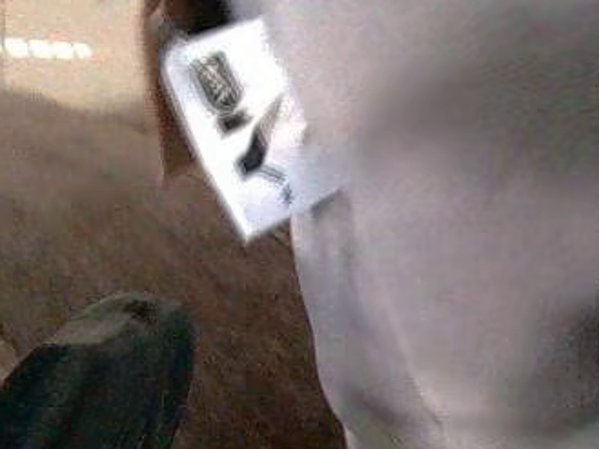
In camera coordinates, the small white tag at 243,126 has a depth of 11.8 cm.
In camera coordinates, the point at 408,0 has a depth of 9.7 cm.
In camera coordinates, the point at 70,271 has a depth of 24.1 cm.
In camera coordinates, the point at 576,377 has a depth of 10.1 cm.
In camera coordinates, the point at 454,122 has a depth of 9.7 cm.
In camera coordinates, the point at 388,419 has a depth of 11.9 cm.
